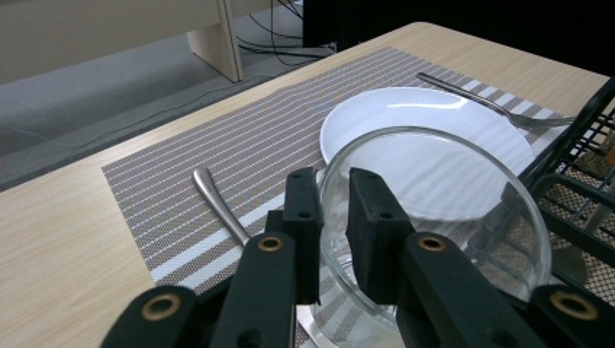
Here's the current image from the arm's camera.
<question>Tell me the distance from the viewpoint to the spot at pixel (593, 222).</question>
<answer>15.8cm from the camera.</answer>
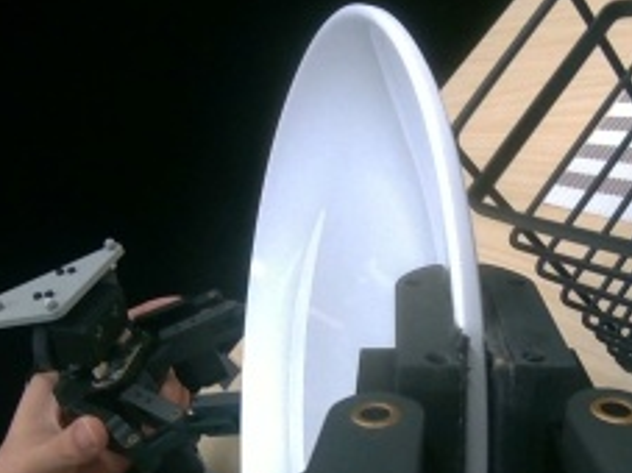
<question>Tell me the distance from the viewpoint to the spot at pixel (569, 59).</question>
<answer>18.5cm from the camera.</answer>
